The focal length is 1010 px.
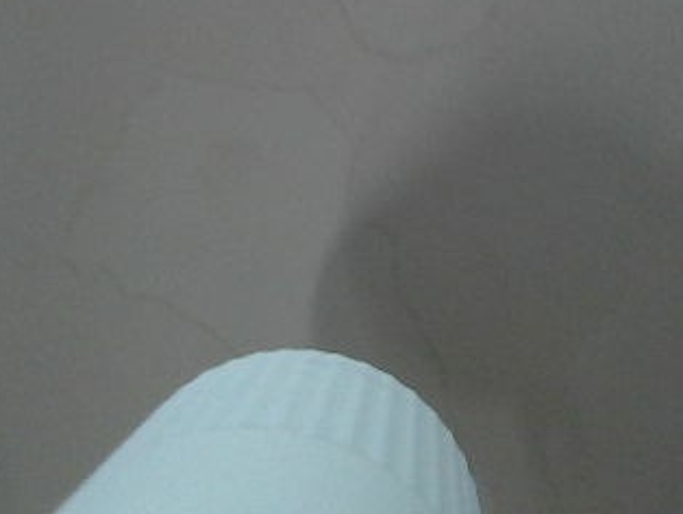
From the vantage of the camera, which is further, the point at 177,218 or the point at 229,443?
the point at 177,218

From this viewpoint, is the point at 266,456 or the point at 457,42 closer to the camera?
the point at 266,456

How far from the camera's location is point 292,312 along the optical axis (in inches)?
11.58

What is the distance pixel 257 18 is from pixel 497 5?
0.07m

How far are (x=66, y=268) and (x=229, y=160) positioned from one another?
0.07 m

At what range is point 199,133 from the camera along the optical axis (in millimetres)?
302

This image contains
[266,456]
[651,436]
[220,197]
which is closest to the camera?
[266,456]

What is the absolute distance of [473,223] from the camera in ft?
0.88

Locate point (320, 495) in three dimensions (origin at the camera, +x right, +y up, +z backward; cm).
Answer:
(-0.2, -2.9, -12.6)

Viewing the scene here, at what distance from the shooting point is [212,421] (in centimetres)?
14.5

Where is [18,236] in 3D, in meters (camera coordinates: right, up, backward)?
(-0.104, 0.007, -0.334)

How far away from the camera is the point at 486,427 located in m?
0.27

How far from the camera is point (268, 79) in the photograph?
291mm

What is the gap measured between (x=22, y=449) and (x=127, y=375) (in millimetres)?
49

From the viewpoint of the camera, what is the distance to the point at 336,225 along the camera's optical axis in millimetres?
286

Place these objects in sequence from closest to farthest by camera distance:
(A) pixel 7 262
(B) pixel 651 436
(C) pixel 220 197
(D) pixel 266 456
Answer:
(D) pixel 266 456 → (B) pixel 651 436 → (C) pixel 220 197 → (A) pixel 7 262

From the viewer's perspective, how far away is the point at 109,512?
0.12 metres

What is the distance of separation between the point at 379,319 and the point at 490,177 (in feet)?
0.17

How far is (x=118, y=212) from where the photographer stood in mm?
317

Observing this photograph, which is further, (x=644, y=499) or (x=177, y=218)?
(x=177, y=218)

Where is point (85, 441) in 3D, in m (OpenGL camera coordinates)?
(-0.080, -0.057, -0.329)

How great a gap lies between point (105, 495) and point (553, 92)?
6.60 inches
